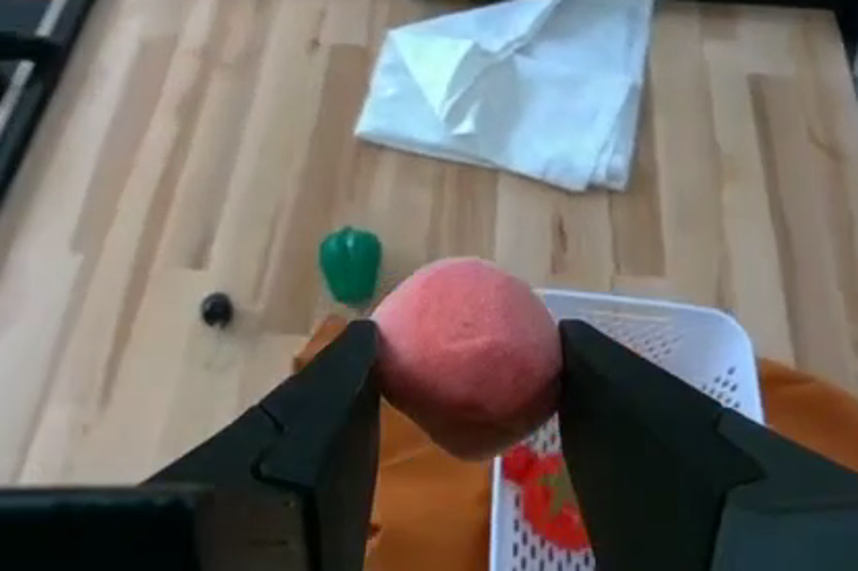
If you put the pepper at x=352, y=245 next to the pink ball at x=470, y=338 on a table, which would be longer?
pepper

Toward the pink ball at x=470, y=338: does the red tomato at x=553, y=520 go closer to the camera or farther from the camera?
closer

Compared to the pink ball at x=470, y=338, is the pepper at x=352, y=245 down or up on screen?
up

Which way, up or down in the image, would the pink ball at x=470, y=338 have to slide to end up at the red tomato at x=553, y=520?
down

left or right: which way does the red tomato at x=553, y=520 go to reach the pepper at x=352, y=245?
left

The pepper at x=352, y=245 doesn't move, so does the pink ball at x=470, y=338 have to travel farther from the camera or closer to the camera to get to it?
farther

